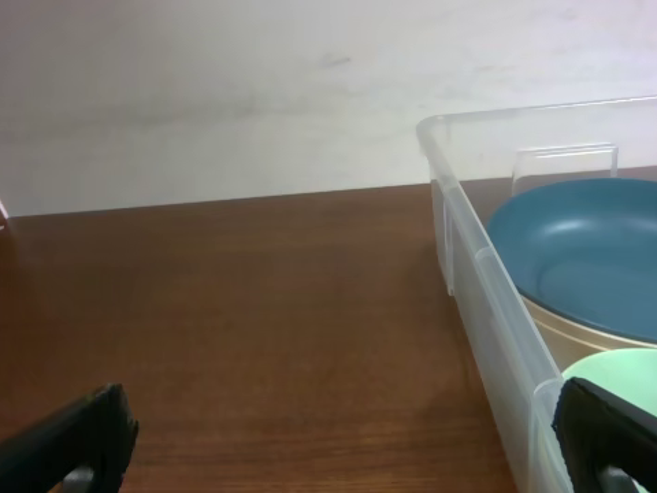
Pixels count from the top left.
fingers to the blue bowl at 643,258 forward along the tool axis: 251 mm
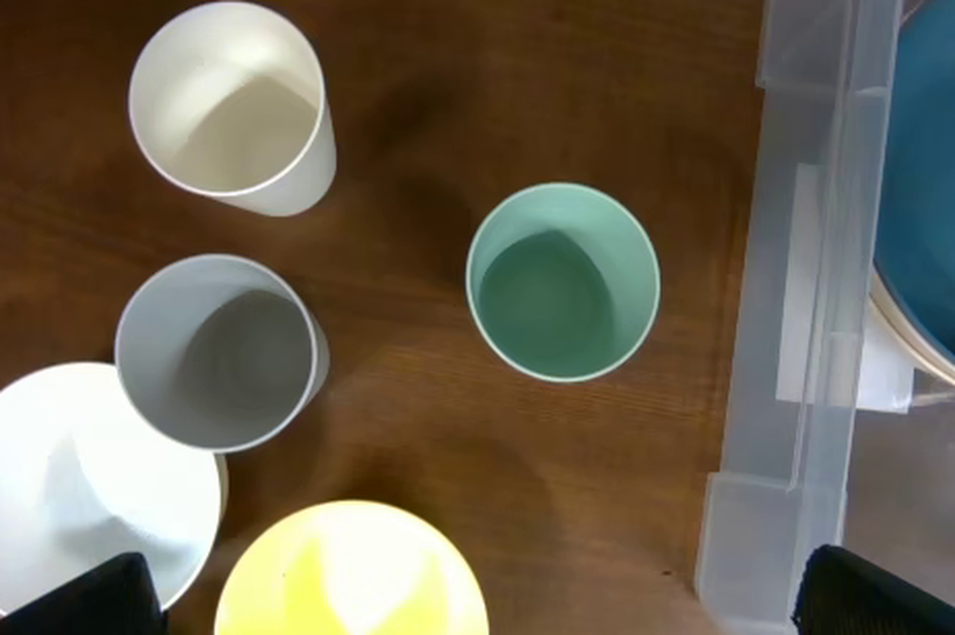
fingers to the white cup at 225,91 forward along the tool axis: 263 mm
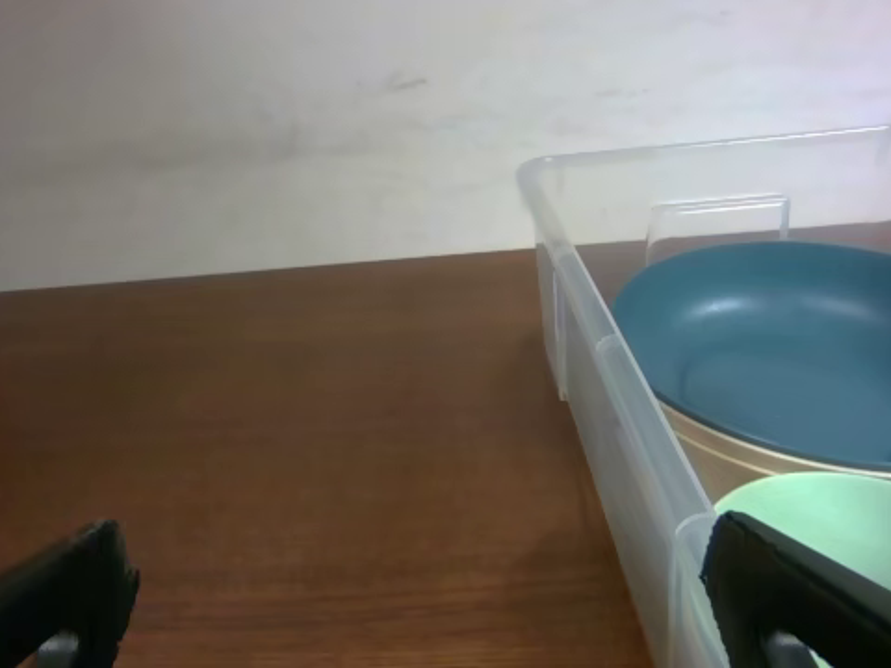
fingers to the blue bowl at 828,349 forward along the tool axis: 251 mm
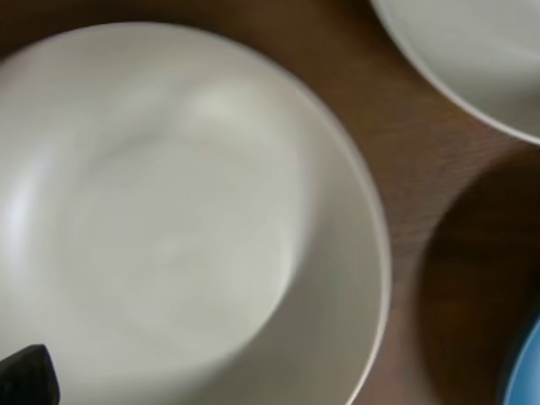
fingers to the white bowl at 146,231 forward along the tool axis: 142 mm
